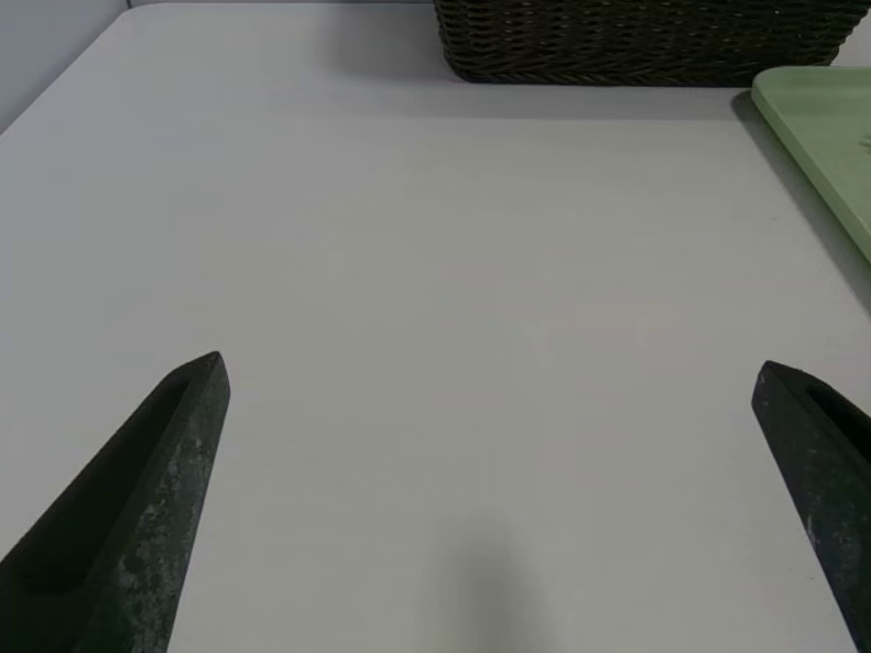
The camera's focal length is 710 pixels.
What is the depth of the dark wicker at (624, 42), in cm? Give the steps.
True span: about 23.1 cm
Edges: (443, 42), (841, 42)
Span in the image = 841 - 443 = 398 px
Depth = focal length * true span / span in the image = 710 * 23.1 / 398 = 41.2 cm
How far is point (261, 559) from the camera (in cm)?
19.9
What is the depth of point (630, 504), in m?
0.211
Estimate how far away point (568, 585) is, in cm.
19.2
